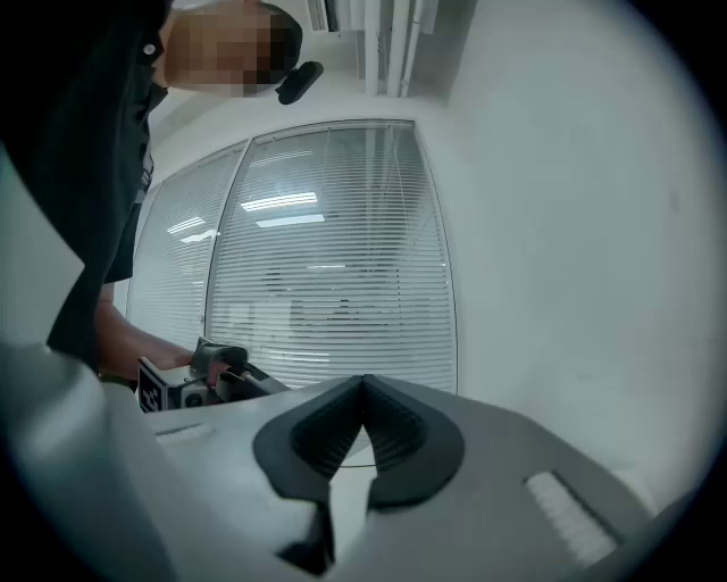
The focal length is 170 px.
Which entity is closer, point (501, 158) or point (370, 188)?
point (501, 158)

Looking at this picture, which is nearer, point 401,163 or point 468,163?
point 468,163

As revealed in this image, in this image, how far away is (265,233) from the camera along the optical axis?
694 mm

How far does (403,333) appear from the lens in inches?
24.52

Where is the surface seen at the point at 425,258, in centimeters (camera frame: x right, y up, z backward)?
(25.2, 12.6, -68.1)

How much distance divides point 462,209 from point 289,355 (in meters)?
0.898

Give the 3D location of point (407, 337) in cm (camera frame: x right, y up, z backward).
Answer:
(16.0, -18.0, -62.0)

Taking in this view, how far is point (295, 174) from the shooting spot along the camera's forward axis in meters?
0.760

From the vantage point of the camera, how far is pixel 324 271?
663 millimetres

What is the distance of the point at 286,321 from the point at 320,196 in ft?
1.888

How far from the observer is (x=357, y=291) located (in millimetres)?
648

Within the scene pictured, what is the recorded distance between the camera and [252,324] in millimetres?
613

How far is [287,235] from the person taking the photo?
69.1 cm

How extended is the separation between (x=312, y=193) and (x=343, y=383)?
0.848 m

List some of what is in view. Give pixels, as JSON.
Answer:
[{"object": "thin wire", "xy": [359, 466]}]

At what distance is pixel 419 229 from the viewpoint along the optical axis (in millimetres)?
706

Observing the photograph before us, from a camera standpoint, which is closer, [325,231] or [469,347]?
[469,347]

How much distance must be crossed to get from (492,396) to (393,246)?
2.167 ft
